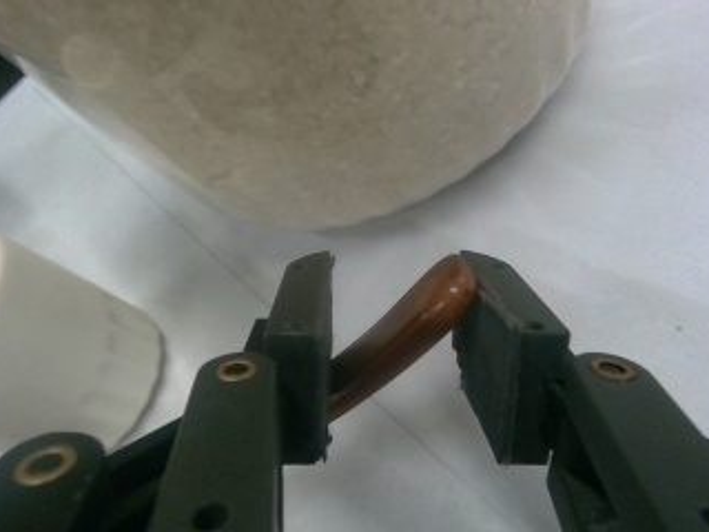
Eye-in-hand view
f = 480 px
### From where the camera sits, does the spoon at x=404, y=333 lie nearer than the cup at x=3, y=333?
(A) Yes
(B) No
A

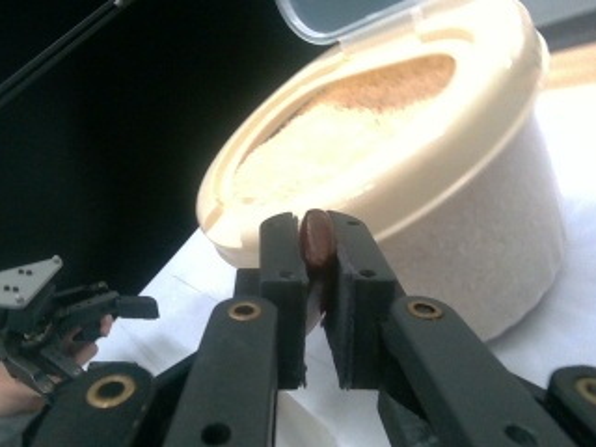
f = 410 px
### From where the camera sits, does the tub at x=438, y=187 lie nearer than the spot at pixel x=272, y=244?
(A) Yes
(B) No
B

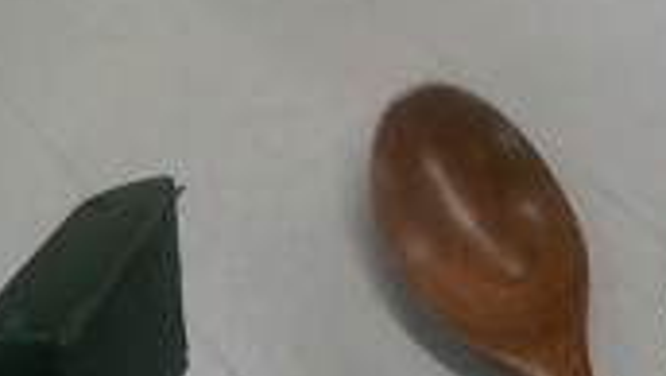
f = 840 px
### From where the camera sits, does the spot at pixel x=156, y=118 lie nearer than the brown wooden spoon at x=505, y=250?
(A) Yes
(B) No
B

